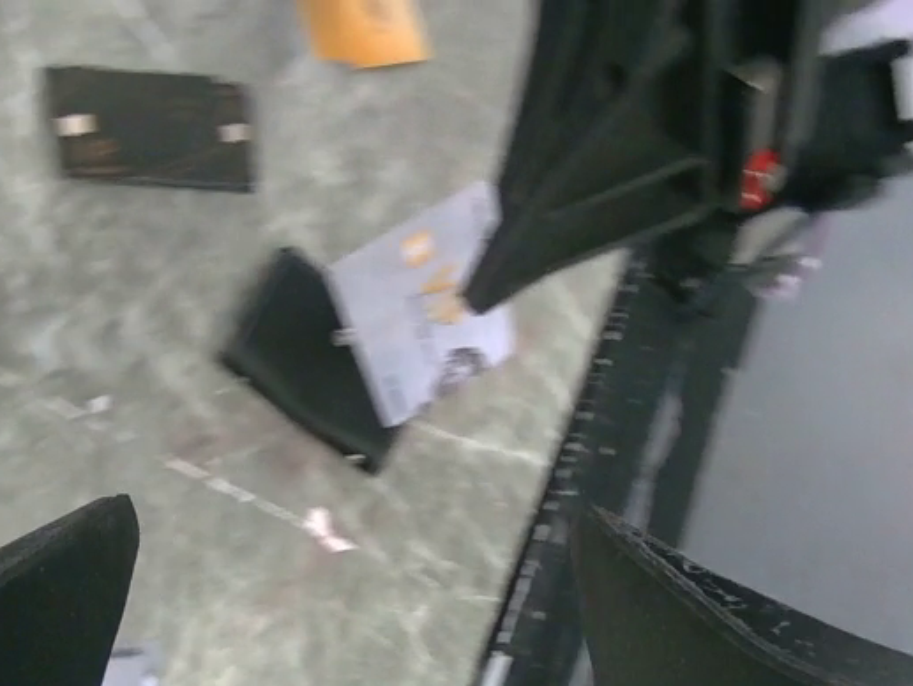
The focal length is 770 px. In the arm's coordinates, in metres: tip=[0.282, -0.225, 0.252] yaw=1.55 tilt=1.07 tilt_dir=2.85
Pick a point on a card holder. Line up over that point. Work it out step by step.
Card holder: pixel (283, 352)
Where the gripper would land: (147, 515)
Offset right in the picture ~ 0.061 m
Offset up in the picture ~ 0.083 m
Picture right, in the arm's axes = (cos(yaw), sin(yaw)) = (cos(1.55), sin(1.55)) = (0.021, 1.000)
Picture up, in the arm's axes = (-sin(yaw), cos(yaw)) = (-1.000, 0.021)
Move = offset right * picture right + offset up * picture up = 0.061 * (0.021, 1.000) + 0.083 * (-1.000, 0.021) = (-0.082, 0.063) m
Goal = tip + move = (0.282, -0.225) + (-0.082, 0.063) = (0.200, -0.162) m
Length of the move = sqrt((-0.082)**2 + 0.063**2) = 0.103 m
Already lined up (within 0.02 m)? 0.103 >= 0.02, so no
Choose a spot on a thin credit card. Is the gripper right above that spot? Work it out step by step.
Thin credit card: pixel (149, 128)
Where the gripper would land: (147, 515)
Offset right in the picture ~ -0.010 m
Offset up in the picture ~ 0.190 m
Picture right, in the arm's axes = (cos(yaw), sin(yaw)) = (cos(1.55), sin(1.55)) = (0.021, 1.000)
Picture up, in the arm's axes = (-sin(yaw), cos(yaw)) = (-1.000, 0.021)
Move = offset right * picture right + offset up * picture up = -0.010 * (0.021, 1.000) + 0.190 * (-1.000, 0.021) = (-0.190, -0.006) m
Goal = tip + move = (0.282, -0.225) + (-0.190, -0.006) = (0.092, -0.231) m
Length of the move = sqrt((-0.190)**2 + (-0.006)**2) = 0.190 m
Lined up (within 0.02 m)? 0.190 >= 0.02, so no
